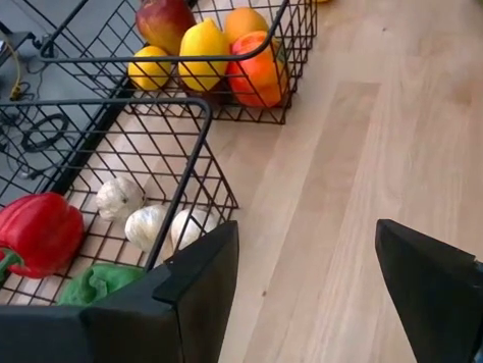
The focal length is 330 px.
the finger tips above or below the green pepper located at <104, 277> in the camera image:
above
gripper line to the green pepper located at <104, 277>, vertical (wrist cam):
down 100 mm
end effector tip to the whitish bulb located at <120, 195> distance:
296 mm
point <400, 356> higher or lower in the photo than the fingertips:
lower
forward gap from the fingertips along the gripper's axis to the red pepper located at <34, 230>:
181 mm
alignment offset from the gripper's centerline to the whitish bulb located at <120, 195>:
left 175 mm, then down 76 mm
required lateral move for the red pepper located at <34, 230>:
left
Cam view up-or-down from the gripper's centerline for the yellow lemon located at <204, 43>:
up
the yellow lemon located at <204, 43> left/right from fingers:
left 83 mm
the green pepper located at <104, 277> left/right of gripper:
left
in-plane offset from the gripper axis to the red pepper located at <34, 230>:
left 242 mm, then down 95 mm
